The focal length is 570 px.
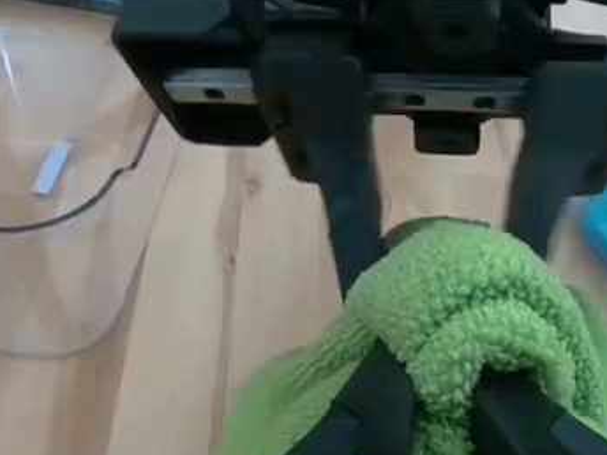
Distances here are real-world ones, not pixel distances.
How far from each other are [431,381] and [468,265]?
0.020 meters

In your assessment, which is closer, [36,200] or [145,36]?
[145,36]

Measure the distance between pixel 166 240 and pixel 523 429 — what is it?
272mm

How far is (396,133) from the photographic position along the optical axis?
406mm

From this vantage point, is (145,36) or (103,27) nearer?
(145,36)

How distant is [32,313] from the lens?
27.7 cm

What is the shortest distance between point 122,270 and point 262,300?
0.071m

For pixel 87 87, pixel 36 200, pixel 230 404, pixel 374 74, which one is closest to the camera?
pixel 374 74

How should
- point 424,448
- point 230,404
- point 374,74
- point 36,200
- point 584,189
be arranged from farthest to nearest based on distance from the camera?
1. point 36,200
2. point 230,404
3. point 374,74
4. point 584,189
5. point 424,448

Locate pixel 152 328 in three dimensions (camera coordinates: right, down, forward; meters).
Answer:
(-0.071, 0.049, 0.284)

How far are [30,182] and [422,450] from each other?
30.5cm

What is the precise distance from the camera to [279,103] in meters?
0.155

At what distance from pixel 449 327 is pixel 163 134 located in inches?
12.30

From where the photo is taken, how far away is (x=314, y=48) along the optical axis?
149 mm

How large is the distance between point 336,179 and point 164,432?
0.164 metres

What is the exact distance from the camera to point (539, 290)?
0.293 ft

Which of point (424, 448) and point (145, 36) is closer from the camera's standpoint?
point (424, 448)

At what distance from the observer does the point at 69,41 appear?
41.0 centimetres

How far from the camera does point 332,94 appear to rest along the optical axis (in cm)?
14.7

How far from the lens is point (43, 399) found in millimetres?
256

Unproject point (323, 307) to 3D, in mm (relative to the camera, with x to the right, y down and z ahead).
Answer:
(12, 43, 304)

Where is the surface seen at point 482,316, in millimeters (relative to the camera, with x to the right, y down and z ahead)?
(27, 14, 84)

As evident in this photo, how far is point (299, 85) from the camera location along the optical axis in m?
0.149
